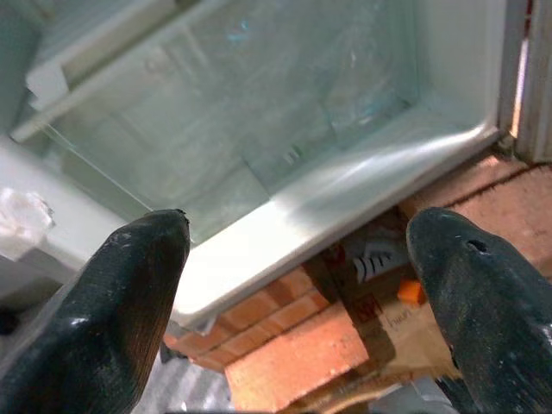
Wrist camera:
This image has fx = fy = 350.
How far is the spot at pixel <530, 62> located from the fridge drawer at <285, 165>?
0.257 m
Work out how far the spot at pixel <392, 105> is from the spot at pixel <295, 292>.
0.271 m
Find the depth of the spot at pixel <179, 137>.
0.362 m
Can you tell me whether the fridge drawer at <285, 165> or the spot at pixel <128, 38> is closer to the camera?
the spot at pixel <128, 38>
In this picture, how far from the camera is the spot at pixel <530, 62>?
0.295 m
Estimate the true distance between the spot at pixel <306, 88> and the spot at pixel <128, 38>.
0.181 m
The spot at pixel <295, 292> — depth?
0.471 m
Where along the depth axis is the spot at pixel <475, 55>, counting from the camera?
0.337 m
